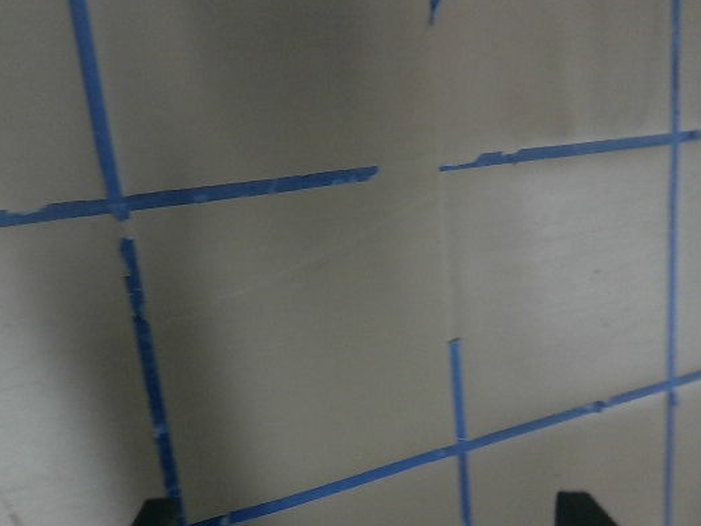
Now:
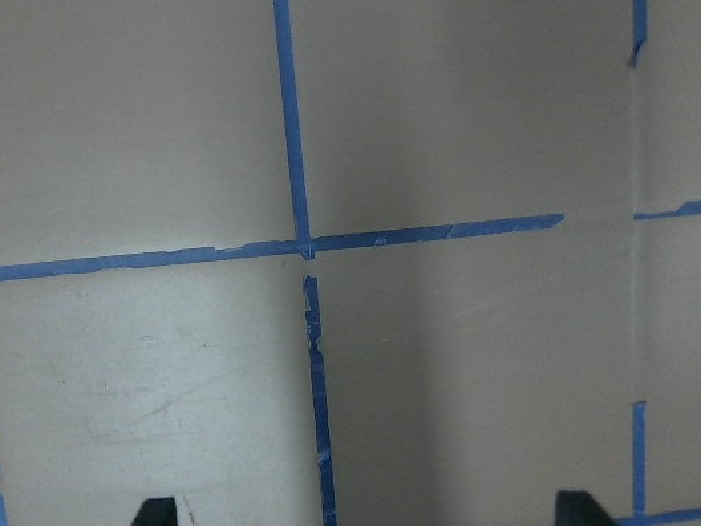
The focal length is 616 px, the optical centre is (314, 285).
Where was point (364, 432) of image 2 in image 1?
[200, 400]
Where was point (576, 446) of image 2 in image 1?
[403, 387]
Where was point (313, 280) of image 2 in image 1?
[131, 243]
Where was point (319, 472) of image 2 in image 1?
[157, 447]
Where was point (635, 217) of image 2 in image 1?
[440, 169]
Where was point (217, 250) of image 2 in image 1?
[9, 213]
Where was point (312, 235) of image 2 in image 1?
[124, 193]
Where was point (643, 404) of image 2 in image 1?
[457, 341]
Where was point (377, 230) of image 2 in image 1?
[197, 187]
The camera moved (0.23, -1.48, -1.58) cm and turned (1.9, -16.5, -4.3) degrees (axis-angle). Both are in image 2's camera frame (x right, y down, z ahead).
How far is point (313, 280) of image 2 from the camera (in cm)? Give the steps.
In image 1: (131, 243)
Lens distortion: small
Corrected for the turn = (131, 243) rotated by (-1.9, 16.5, 4.3) degrees = (316, 258)
Shift in y = 258 − 280 = -22 px
Pixels from centre = 258 − 285 = -27 px
Depth = (focal length × move down − pixels from centre × move ahead) ÷ shift = (616 × (-1.48) − (-27) × (-1.58)) ÷ (-22) = (-911.68 − 42.66) ÷ (-22) = -954.34 ÷ (-22) = 43.4 cm
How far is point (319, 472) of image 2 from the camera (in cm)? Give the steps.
In image 1: (157, 447)
Lens distortion: small
Corrected for the turn = (157, 447) rotated by (-1.9, 16.5, 4.3) degrees = (325, 458)
Shift in y = 458 − 472 = -14 px
Pixels from centre = 458 − 285 = 173 px
Depth = (focal length × move down − pixels from centre × move ahead) ÷ shift = (616 × (-1.48) − 173 × (-1.58)) ÷ (-14) = (-911.68 − (-273.34)) ÷ (-14) = -638.34 ÷ (-14) = 45.6 cm
